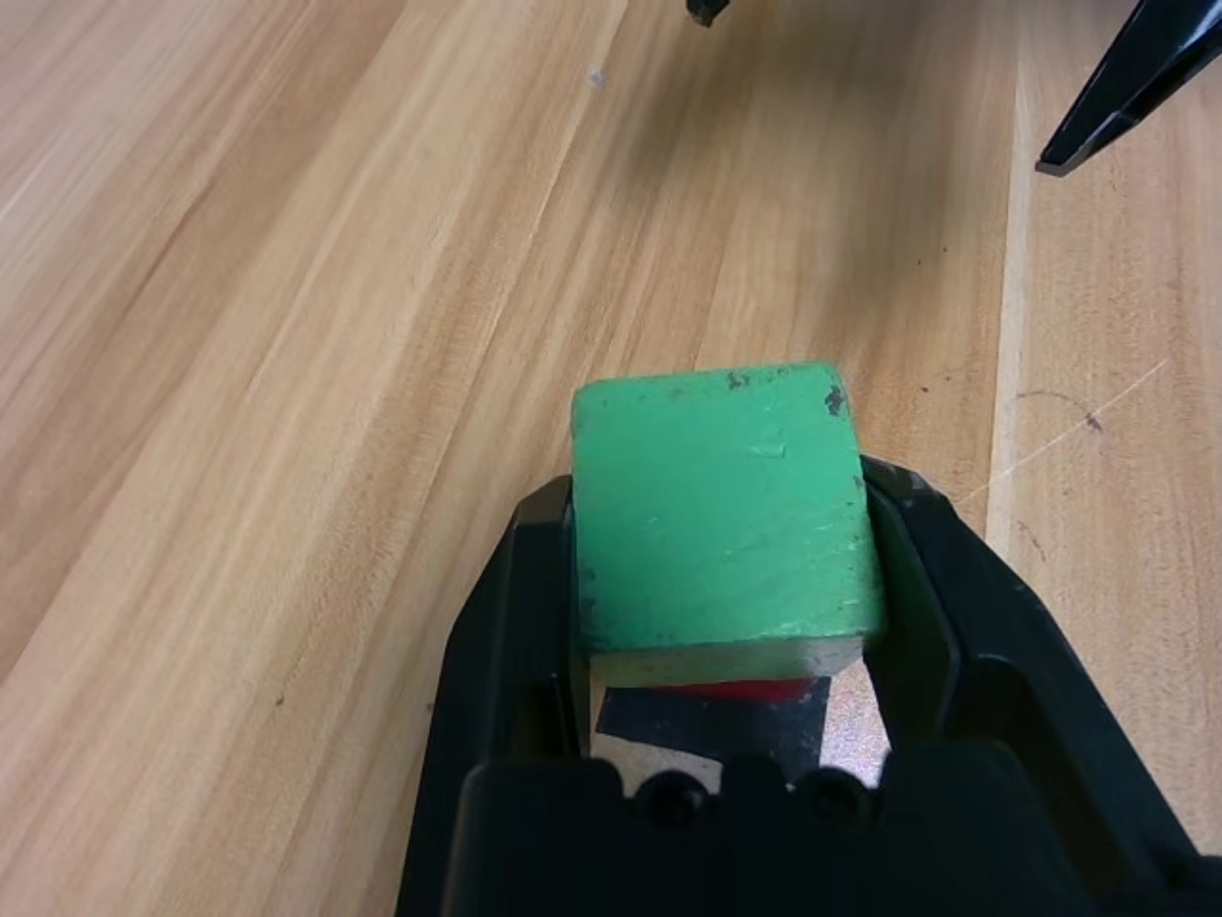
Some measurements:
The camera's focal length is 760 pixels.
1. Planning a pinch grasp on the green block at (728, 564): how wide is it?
~1.6 in
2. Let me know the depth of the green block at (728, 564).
~4.0 in
